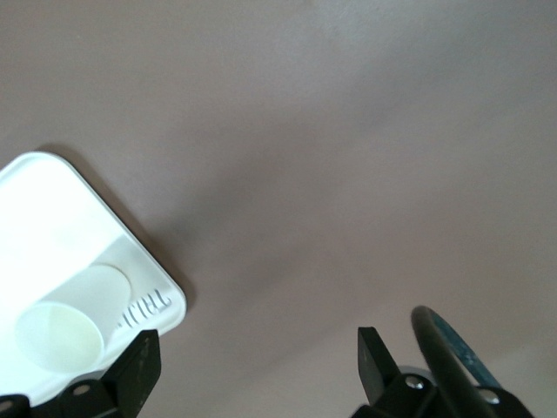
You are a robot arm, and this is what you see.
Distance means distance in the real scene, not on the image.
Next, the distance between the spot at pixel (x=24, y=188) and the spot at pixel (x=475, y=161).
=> Looks like 42.6 cm.
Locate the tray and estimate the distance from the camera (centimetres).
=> (x=52, y=210), 32.6 cm
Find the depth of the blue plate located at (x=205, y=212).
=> I can't answer that: there isn't a blue plate in the photo.
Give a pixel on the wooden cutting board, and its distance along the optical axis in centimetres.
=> There isn't a wooden cutting board in this view.
